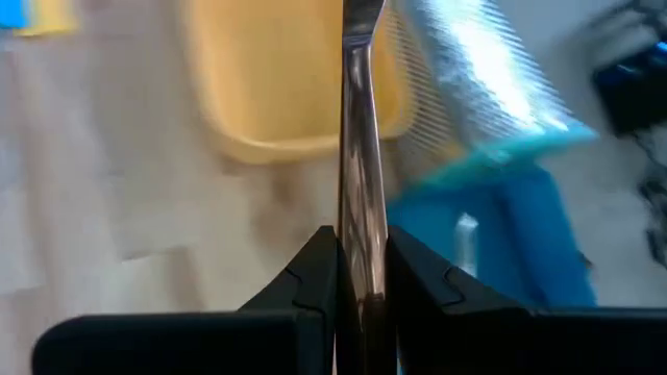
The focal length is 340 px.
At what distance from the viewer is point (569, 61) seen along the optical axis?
7.057 feet

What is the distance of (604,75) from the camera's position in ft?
7.068

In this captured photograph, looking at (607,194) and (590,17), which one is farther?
(590,17)

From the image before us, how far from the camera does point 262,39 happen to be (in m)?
0.300

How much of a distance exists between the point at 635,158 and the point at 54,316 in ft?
9.571

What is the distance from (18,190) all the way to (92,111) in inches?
2.60

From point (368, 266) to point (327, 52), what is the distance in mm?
274

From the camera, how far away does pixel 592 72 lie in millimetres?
2226

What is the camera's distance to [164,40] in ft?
0.877

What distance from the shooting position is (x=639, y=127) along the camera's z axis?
6.686 ft

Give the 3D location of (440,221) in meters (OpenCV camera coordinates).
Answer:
(0.106, 0.035, 0.333)

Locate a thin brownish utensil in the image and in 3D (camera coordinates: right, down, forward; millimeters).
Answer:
[361, 124], at (9, -19, 105)

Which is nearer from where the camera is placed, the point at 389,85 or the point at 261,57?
the point at 389,85

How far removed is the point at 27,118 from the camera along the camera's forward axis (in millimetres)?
219

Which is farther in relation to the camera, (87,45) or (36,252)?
(87,45)

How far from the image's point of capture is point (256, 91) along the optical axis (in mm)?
286

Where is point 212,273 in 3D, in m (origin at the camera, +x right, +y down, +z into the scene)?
(-0.086, 0.063, 0.242)

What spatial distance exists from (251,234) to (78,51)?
18.0 cm
